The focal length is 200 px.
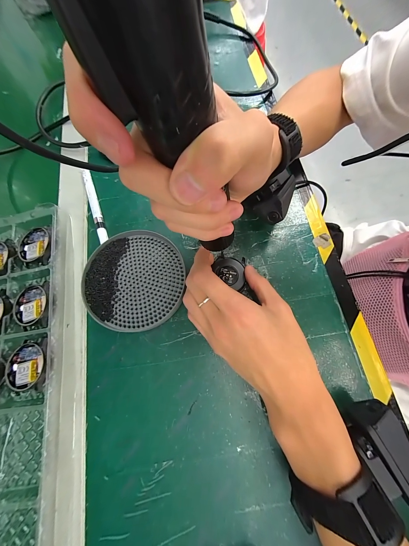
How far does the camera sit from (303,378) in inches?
6.18

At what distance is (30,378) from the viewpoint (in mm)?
201

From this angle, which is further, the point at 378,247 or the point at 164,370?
the point at 378,247

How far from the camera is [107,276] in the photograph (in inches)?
8.94

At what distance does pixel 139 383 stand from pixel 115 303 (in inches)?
3.49

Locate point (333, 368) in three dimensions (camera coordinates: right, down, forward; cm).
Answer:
(13.0, 9.6, 20.0)

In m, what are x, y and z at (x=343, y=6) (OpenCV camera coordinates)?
(1.143, -2.195, 1.640)

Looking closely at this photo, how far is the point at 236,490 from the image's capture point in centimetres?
17.6

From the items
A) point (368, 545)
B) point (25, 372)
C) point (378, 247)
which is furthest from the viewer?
point (378, 247)

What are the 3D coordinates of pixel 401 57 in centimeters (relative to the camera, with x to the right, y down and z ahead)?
(19.7, -21.5, 19.8)

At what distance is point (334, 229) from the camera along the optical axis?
45.4 centimetres

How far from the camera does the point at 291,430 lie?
0.503 feet

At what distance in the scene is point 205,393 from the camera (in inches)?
7.90

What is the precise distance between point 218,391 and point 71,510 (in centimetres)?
16.3

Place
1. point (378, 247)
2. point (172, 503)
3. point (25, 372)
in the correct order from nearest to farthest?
point (172, 503), point (25, 372), point (378, 247)

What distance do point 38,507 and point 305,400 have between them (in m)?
0.251

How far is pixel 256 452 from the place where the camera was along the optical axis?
0.601 feet

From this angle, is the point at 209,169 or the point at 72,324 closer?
the point at 209,169

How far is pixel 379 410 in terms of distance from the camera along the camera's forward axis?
16.3cm

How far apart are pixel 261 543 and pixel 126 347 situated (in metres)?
0.202

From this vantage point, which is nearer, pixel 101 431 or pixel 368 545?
pixel 368 545

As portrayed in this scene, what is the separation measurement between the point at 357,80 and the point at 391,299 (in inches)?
11.16

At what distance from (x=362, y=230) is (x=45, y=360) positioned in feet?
1.868
